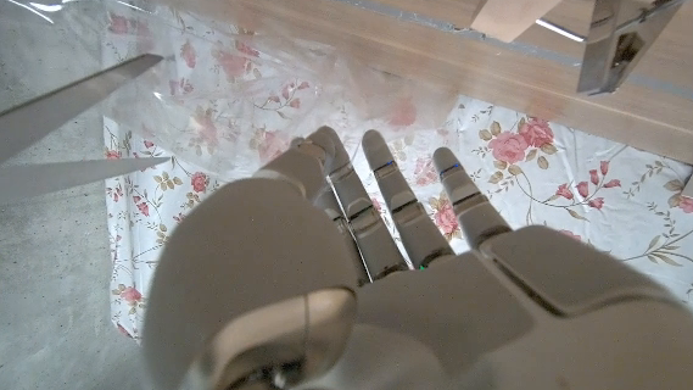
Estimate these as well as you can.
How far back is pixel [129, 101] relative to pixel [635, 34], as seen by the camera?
0.570 meters
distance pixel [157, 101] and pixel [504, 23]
0.742 meters
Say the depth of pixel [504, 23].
0.153 meters
